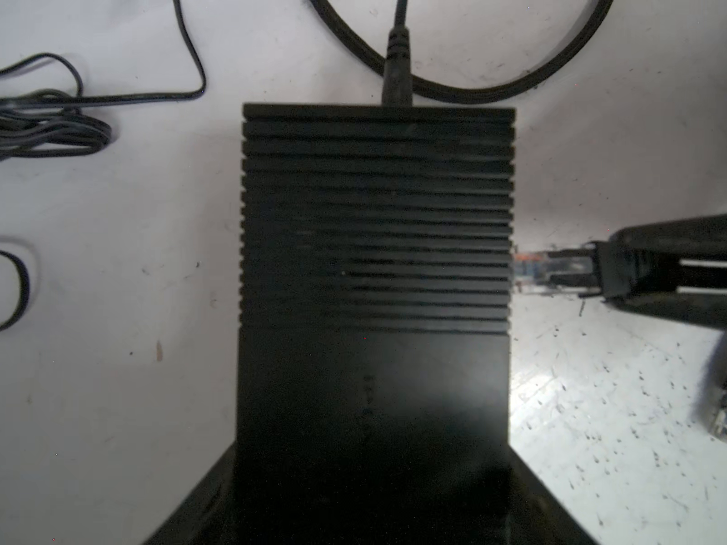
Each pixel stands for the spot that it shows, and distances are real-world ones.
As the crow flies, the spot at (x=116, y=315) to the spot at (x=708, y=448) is 0.27 m.
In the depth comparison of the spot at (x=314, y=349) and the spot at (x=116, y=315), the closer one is the spot at (x=314, y=349).
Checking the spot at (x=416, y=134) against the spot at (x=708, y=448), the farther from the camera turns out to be the spot at (x=708, y=448).
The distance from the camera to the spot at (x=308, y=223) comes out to 0.07 m.
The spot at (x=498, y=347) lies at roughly 0.07 m from the camera.
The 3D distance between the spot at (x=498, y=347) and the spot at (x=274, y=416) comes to 0.05 m.
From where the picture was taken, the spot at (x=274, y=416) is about 0.07 m away.
